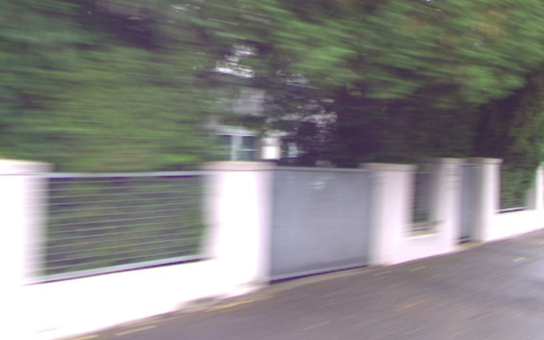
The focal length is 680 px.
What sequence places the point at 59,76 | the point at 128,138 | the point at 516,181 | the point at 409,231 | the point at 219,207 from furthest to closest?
the point at 516,181, the point at 409,231, the point at 219,207, the point at 128,138, the point at 59,76

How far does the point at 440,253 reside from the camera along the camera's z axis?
9.43 metres

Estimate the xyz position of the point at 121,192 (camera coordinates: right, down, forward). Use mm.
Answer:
(-1177, 174, 5248)

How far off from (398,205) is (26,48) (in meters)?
5.25

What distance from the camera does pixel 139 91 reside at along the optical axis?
206 inches

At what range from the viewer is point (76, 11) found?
4.73m

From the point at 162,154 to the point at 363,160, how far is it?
429 cm

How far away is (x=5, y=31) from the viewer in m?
4.25

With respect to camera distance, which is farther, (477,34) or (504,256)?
(504,256)

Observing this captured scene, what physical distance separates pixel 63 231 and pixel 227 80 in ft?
7.00

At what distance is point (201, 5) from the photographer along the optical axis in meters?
5.74

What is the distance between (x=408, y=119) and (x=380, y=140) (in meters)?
0.61

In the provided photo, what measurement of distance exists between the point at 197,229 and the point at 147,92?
1.26m

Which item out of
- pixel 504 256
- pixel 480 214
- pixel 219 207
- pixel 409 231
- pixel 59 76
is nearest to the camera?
pixel 59 76

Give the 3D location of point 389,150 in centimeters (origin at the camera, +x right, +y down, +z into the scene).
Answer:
(137, -23, 859)

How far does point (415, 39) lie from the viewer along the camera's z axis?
21.1 feet

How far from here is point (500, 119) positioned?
37.5 feet

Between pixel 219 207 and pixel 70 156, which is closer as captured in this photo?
pixel 70 156

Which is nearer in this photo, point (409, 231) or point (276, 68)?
point (276, 68)

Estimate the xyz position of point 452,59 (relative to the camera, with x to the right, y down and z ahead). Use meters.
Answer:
(1.57, -0.96, 6.47)

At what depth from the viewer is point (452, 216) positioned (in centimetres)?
987

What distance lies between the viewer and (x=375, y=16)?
6628 millimetres

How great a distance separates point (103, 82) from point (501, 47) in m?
3.35
